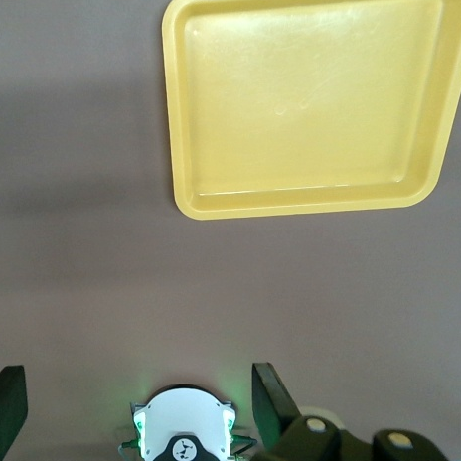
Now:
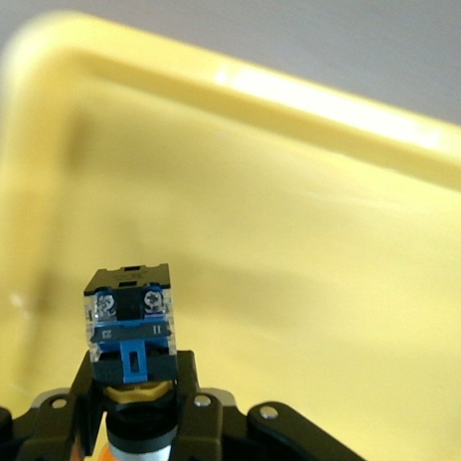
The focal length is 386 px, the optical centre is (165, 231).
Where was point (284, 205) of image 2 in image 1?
[294, 41]
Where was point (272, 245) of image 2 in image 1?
[295, 62]
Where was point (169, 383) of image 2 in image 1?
moved
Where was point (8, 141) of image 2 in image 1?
[170, 60]
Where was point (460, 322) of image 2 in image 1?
[387, 62]
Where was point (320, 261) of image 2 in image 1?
[318, 61]
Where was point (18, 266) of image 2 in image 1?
[184, 122]
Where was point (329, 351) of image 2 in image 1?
[336, 102]
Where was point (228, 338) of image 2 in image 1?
[289, 117]
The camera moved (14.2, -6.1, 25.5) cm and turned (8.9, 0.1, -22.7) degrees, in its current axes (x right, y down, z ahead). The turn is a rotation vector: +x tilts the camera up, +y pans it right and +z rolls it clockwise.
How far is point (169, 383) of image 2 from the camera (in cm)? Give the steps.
Same point in image 1: it moved, so can't triangulate
Depth ~ 13.1 cm
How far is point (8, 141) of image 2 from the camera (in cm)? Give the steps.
Same point in image 1: (170, 60)
Lens distortion: small
With the camera's turn undone = (170, 60) rotated by (-8.9, -0.1, 22.7) degrees = (220, 140)
Disparity in x = 220 - 8 = 212 px
Pixels from centre = 220 - 165 = 55 px
Depth = (focal length * move right - pixels from centre * move ahead) / disparity = (386 * 14.2 - 55 * 25.5) / 212 = (5481.2 - 1402.5) / 212 = 4078.7 / 212 = 19.2 cm
